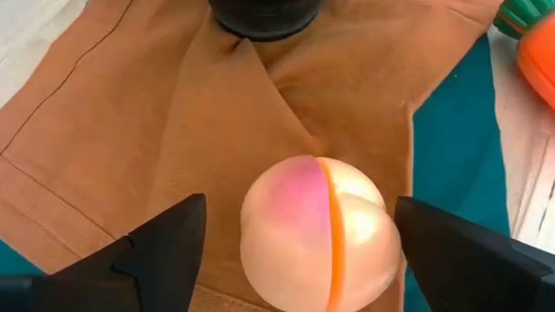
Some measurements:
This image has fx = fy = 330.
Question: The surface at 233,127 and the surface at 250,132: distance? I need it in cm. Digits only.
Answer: 0.8

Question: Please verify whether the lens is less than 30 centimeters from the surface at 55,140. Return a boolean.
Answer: true

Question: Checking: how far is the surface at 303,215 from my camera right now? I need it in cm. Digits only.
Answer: 9.9

